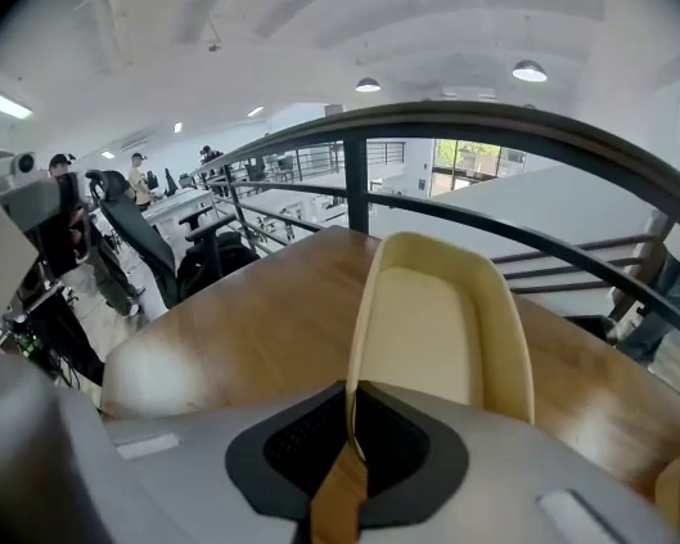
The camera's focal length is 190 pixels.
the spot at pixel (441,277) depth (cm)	17.0
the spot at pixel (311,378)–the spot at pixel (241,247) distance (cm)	101.7
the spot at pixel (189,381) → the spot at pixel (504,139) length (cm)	59.7
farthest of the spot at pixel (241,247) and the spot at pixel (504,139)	spot at pixel (241,247)
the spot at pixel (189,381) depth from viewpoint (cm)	18.9
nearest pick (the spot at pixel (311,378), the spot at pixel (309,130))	spot at pixel (311,378)
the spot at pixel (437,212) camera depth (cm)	42.6
